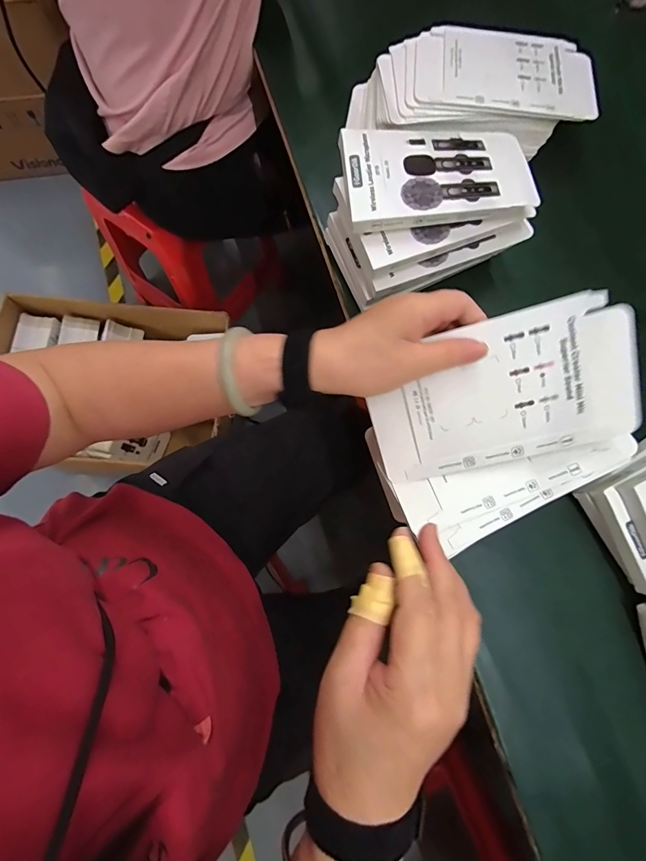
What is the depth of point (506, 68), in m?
0.419
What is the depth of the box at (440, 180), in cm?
35.0
